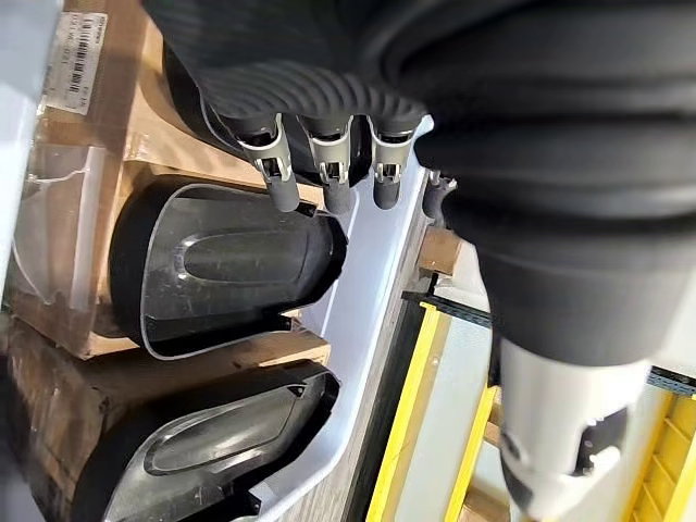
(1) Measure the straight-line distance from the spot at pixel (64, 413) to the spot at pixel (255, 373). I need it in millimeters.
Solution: My estimate is 151 mm.
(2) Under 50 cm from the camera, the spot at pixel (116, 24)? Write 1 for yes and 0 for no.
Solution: 1
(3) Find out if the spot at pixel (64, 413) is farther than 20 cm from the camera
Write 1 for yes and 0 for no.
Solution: 1
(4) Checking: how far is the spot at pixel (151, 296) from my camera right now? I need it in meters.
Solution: Somewhere near 0.282 m.
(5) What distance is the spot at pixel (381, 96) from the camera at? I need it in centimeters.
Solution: Roughly 8.5 cm from the viewpoint.
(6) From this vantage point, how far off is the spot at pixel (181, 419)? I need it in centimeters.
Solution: I'd say 24.8 cm.
